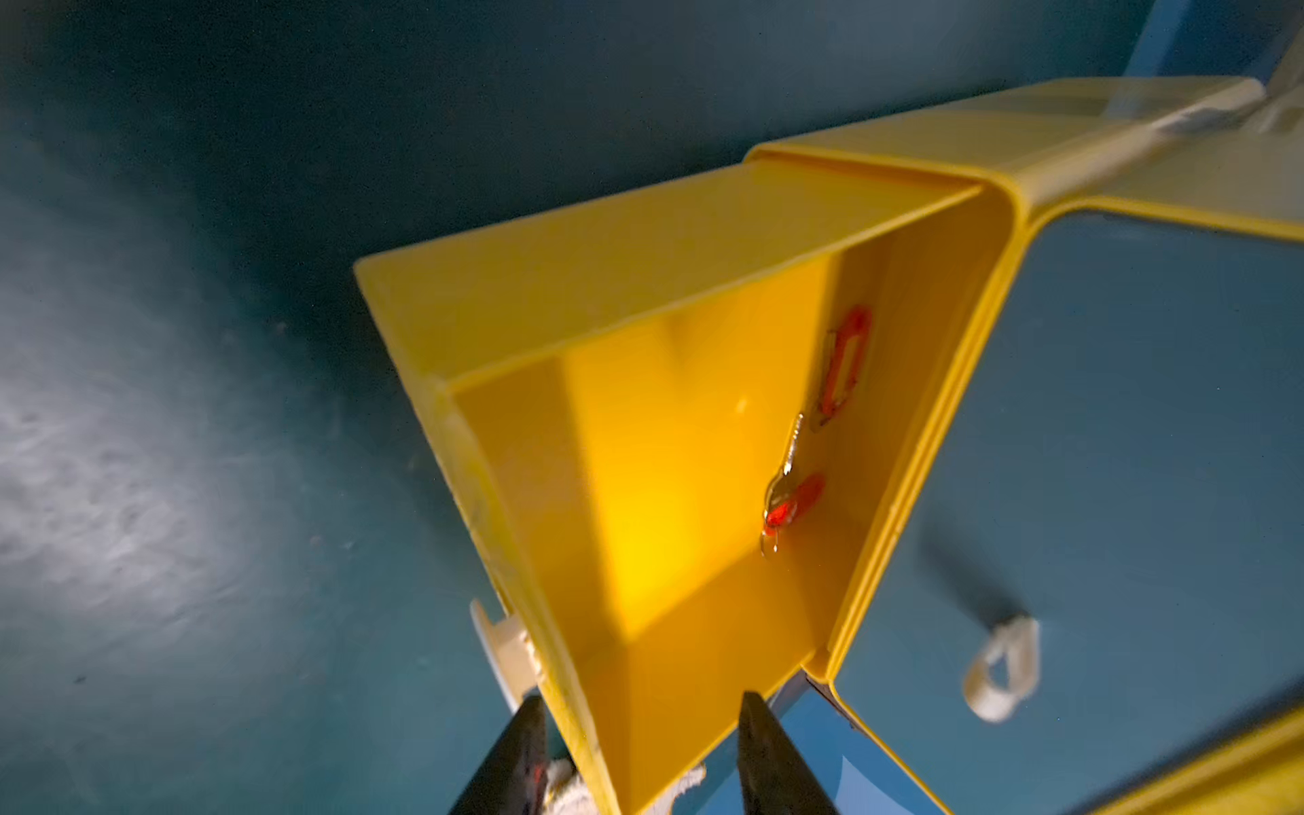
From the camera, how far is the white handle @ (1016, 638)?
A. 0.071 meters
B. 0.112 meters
B.
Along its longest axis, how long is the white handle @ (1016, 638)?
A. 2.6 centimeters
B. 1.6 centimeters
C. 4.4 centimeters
A.
